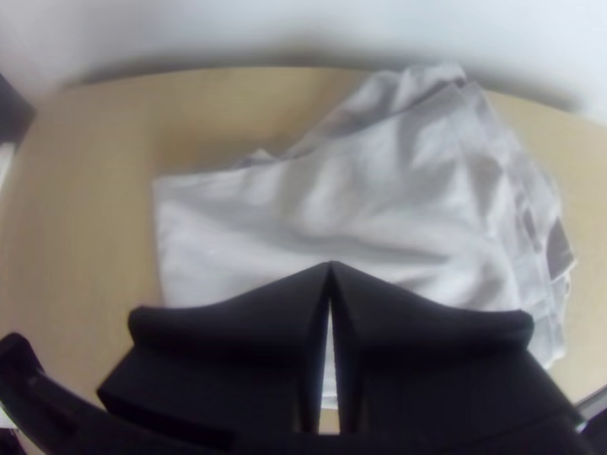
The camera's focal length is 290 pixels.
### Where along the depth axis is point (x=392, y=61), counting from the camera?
The camera is 36.0 cm from point (x=392, y=61).

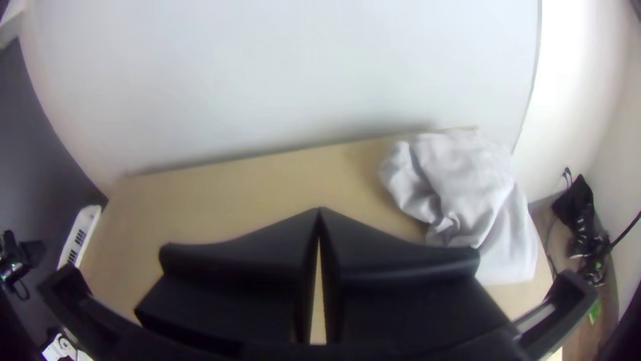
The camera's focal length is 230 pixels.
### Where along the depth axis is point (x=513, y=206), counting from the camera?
The camera is 24.3 cm from point (x=513, y=206).

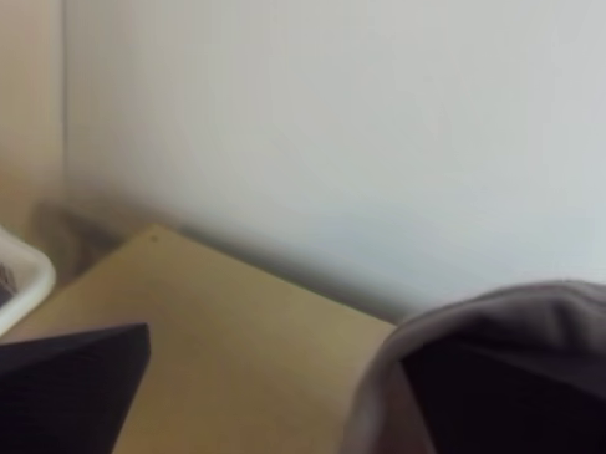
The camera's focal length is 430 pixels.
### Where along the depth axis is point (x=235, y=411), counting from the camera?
The camera is 35.4 cm from point (x=235, y=411).

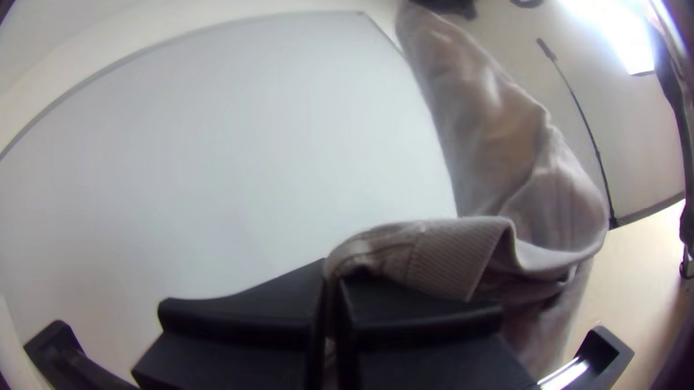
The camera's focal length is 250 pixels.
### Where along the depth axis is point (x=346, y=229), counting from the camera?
The camera is 64.7 cm from point (x=346, y=229).

